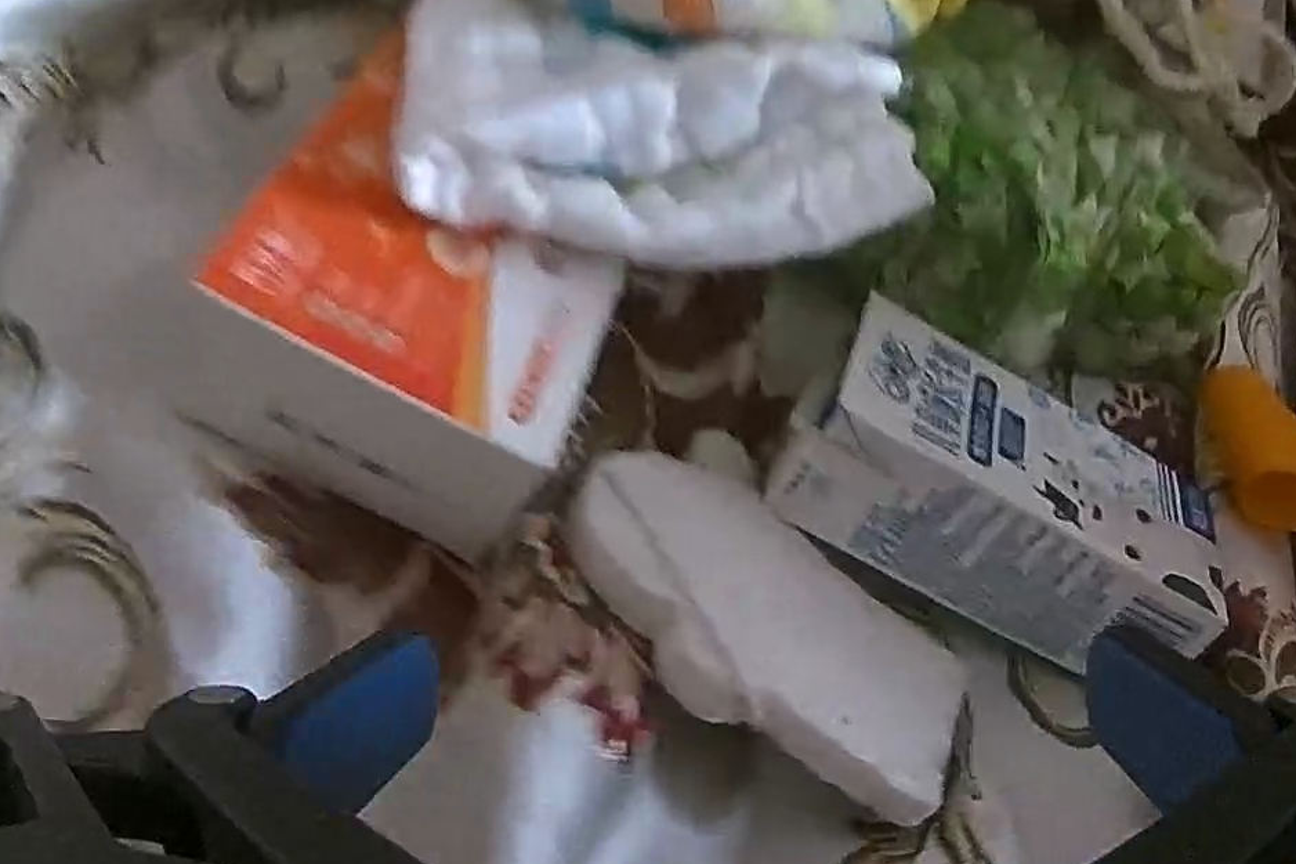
> If the image centre were the origin and the x-axis pointed right, would the orange-and-white box at (408, 361)'s x value be negative or positive?
Options: negative | positive
negative
> Suppose the orange-and-white box at (408, 361) and a cup placed at the exact middle of the image trade positions. Which way does the orange-and-white box at (408, 361) travel, left or right?
Options: left | right
right
